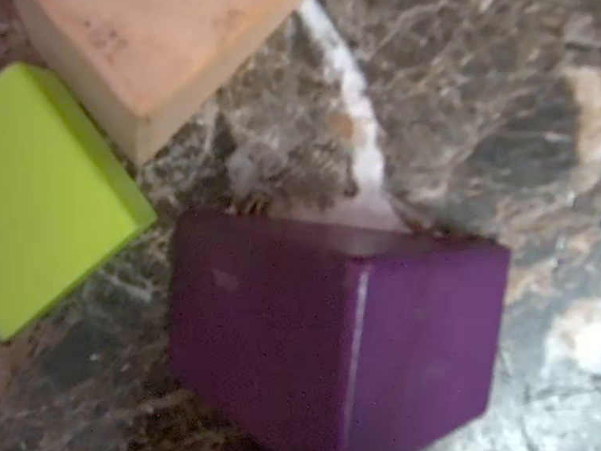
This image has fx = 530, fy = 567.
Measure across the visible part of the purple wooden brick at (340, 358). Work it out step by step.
True size: about 5.4 cm
Opposite edges: (169, 340), (491, 374)
Apparent size = sqrt((491 - 169)^2 + (374 - 340)^2) = 324 px
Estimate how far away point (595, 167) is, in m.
0.09
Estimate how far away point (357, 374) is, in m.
0.07
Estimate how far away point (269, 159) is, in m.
0.09
